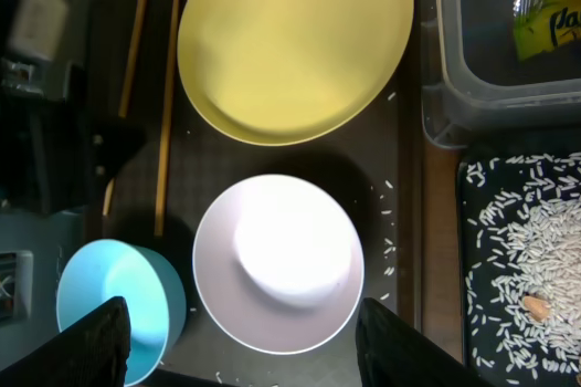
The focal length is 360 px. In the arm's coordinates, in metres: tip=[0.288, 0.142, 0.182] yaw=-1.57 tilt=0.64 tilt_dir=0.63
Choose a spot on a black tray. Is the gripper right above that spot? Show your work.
Black tray: pixel (559, 143)
Going straight down, the gripper lands at: (340, 262)
Gap right in the picture ≈ 0.132 m
Gap up in the picture ≈ 0.078 m
Picture right, in the arm's axes = (cos(yaw), sin(yaw)) = (cos(-1.57), sin(-1.57)) = (0.001, -1.000)
Picture up, in the arm's axes = (-sin(yaw), cos(yaw)) = (1.000, 0.001)
Move = gap right × picture right + gap up × picture up = 0.132 × (0.001, -1.000) + 0.078 × (1.000, 0.001) = (0.078, -0.132) m
Goal = tip + move = (0.288, 0.142) + (0.078, -0.132) = (0.366, 0.010) m
Distance to move = √(0.078² + (-0.132)²) = 0.153 m
Lined up (within 0.02 m)? 0.153 ≥ 0.02, so no
